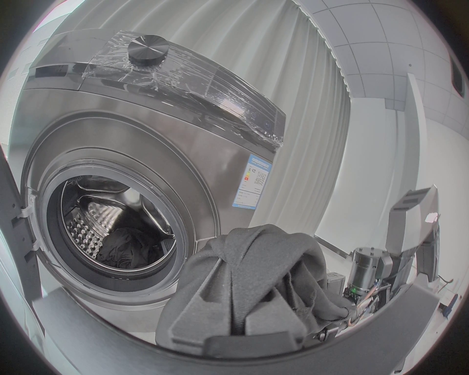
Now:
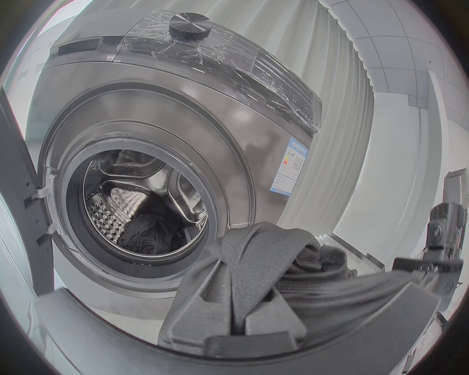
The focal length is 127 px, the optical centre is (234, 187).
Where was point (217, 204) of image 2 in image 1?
[181, 222]
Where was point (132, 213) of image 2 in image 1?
[109, 227]
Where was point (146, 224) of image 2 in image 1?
[123, 239]
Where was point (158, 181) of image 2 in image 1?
[133, 195]
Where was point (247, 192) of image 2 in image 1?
[210, 209]
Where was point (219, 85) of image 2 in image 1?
[174, 111]
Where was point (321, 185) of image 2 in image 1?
[298, 190]
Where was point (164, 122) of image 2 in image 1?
[126, 149]
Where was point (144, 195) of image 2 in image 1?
[120, 210]
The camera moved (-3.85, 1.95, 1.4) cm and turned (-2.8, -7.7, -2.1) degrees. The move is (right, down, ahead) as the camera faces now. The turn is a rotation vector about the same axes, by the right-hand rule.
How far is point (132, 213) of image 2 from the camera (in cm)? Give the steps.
Match in image 1: (109, 227)
Lens distortion: too large to triangulate
Estimated depth: about 42.4 cm
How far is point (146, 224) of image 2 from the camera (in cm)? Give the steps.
Match in image 1: (123, 239)
Lens distortion: too large to triangulate
Estimated depth: about 37.6 cm
